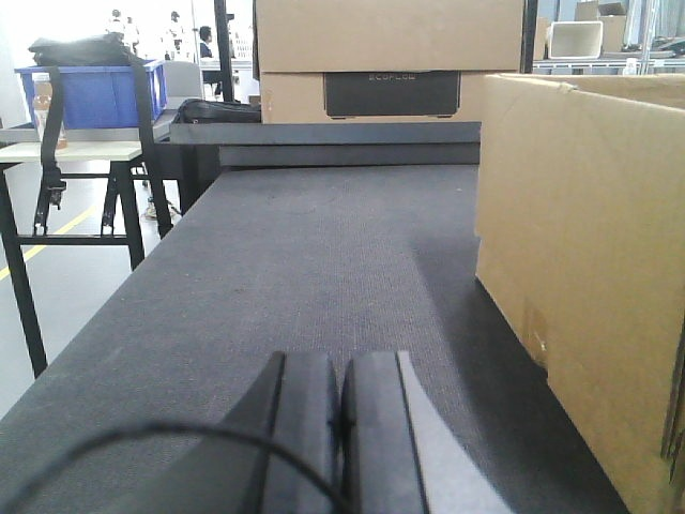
[request] What's the straight distance from point (610,387) over to the belt near (311,258) in centimeters? Tell me briefly.
[reply] They're about 36.6 cm apart.
[request] Which of point (385,306) and the belt near (311,258) is at the front, depth-wise? Tell me briefly.
[reply] Should be point (385,306).
[request] Which of point (297,129) and point (673,245) is at the greater distance from the camera? Tell me briefly.
[reply] Point (297,129) is the more distant one.
[request] So which is further, point (610,387) or point (395,51)? Tell me briefly.
[reply] Point (395,51) is farther.
